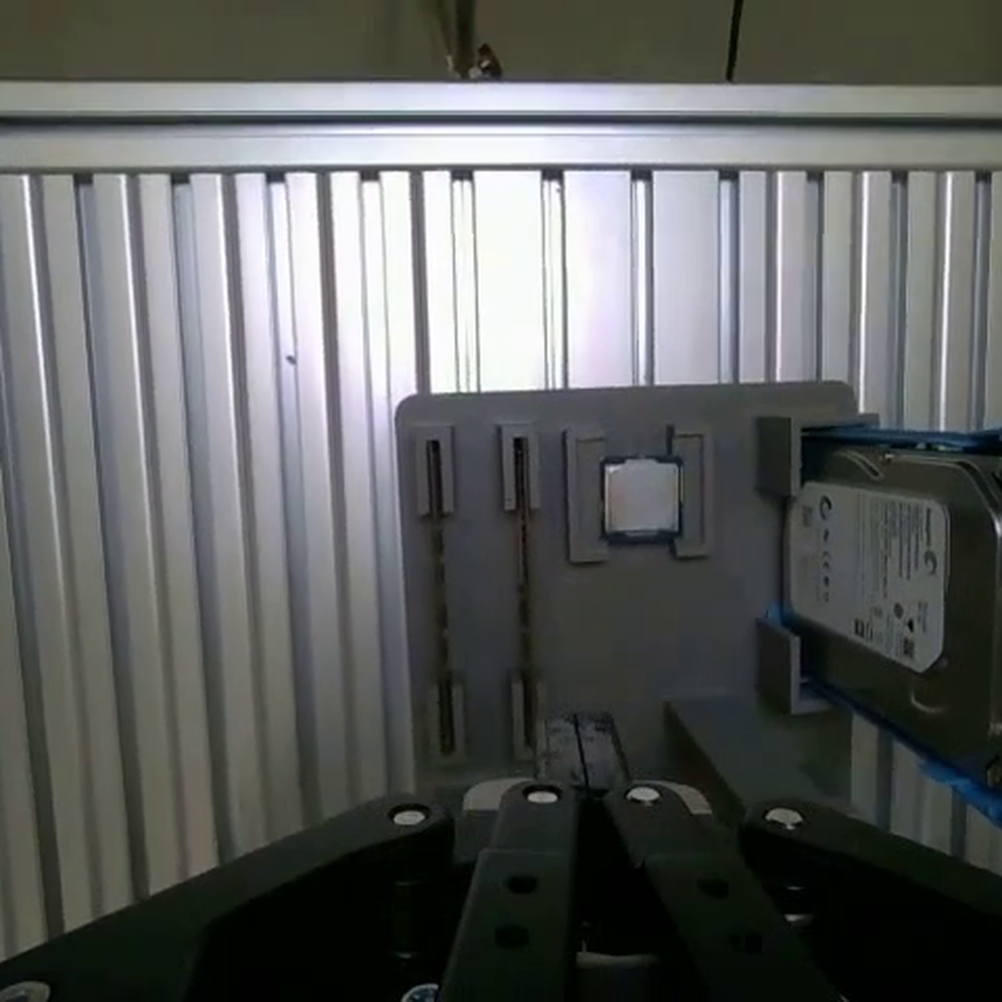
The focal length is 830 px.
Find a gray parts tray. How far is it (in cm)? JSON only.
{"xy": [591, 531], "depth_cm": 36.1}
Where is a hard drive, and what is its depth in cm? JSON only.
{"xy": [925, 543], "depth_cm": 26.7}
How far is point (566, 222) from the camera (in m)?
0.361
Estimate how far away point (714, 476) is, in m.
0.369
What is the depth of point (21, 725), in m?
0.366
